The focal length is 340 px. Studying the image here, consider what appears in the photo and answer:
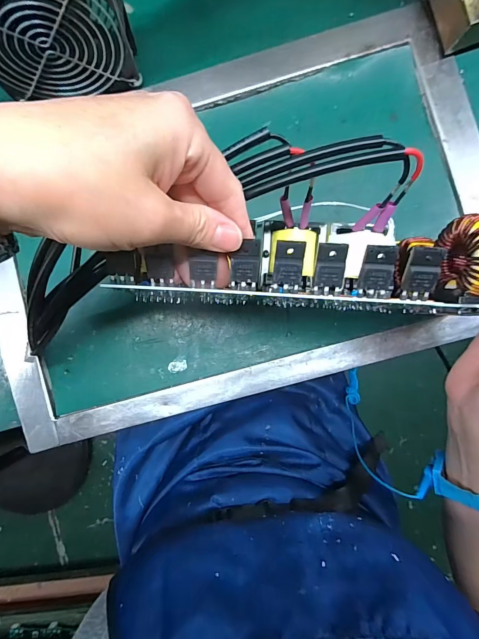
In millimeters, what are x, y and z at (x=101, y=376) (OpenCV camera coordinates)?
(-130, 54, 304)

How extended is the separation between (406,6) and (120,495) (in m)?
0.563

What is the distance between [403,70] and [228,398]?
0.333 m

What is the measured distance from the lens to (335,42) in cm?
31.9

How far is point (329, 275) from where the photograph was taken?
190 millimetres

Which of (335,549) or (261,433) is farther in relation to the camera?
(261,433)

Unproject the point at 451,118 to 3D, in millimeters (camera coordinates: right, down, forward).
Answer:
(181, -174, 321)

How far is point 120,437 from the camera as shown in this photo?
15.90 inches

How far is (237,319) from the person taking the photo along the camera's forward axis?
31.4 centimetres

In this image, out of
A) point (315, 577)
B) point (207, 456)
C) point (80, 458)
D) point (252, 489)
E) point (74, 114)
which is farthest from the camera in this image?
point (80, 458)

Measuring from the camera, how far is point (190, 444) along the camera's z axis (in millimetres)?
411

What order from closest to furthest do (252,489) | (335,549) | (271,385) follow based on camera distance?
(335,549) < (271,385) < (252,489)

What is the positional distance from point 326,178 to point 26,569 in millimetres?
1377

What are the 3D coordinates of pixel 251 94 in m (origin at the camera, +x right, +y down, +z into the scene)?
(0.008, -0.205, 0.320)

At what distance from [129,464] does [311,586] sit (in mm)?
251

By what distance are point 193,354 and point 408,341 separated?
7.41 inches

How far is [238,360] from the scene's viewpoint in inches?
12.18

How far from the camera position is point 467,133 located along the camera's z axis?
31.9cm

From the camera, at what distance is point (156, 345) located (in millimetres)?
309

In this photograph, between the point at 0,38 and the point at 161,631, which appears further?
the point at 0,38

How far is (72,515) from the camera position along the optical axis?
106.8cm

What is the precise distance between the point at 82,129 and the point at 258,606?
24.2cm
